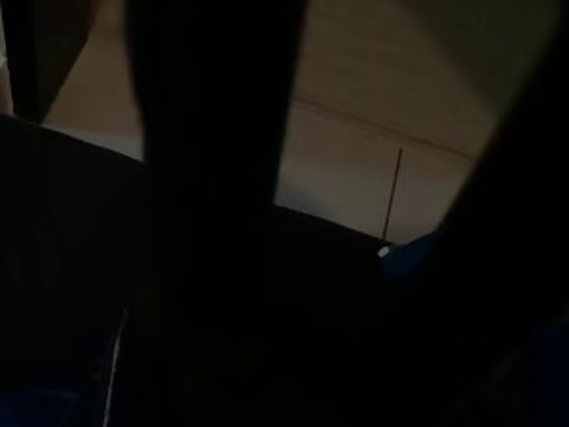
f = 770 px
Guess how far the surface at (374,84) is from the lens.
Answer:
From the lens, the surface at (374,84) is about 92.0 cm away.
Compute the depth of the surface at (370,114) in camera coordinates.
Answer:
From where the picture was taken, the surface at (370,114) is about 89.7 cm away.
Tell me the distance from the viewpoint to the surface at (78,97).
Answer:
The surface at (78,97) has a depth from the camera of 81.5 cm.
